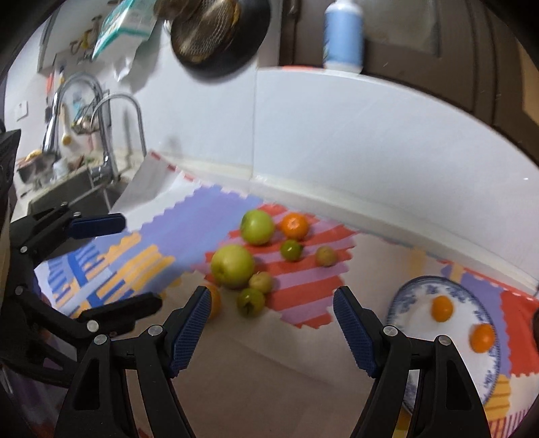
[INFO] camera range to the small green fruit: 19.1 cm
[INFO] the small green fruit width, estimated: 3.0 cm
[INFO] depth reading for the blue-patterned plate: 22.3 cm
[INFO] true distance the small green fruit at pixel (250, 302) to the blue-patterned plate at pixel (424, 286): 23.3 cm
